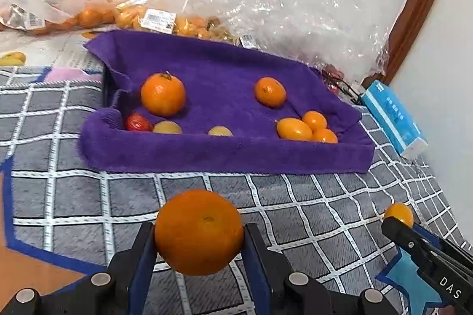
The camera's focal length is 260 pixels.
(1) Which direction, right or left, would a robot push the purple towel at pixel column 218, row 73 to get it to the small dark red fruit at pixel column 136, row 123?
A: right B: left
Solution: B
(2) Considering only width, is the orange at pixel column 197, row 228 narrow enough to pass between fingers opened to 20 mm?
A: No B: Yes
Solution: A
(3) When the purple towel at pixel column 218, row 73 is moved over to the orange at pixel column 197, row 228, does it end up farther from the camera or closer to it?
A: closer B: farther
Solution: A
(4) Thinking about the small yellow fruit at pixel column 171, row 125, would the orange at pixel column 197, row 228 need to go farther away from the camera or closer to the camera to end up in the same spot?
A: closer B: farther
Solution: B
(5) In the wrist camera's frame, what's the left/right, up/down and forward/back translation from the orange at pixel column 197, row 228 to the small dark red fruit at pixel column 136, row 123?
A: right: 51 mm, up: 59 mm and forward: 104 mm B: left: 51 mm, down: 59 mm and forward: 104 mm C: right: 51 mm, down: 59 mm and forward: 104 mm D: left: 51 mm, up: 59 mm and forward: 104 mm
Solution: D
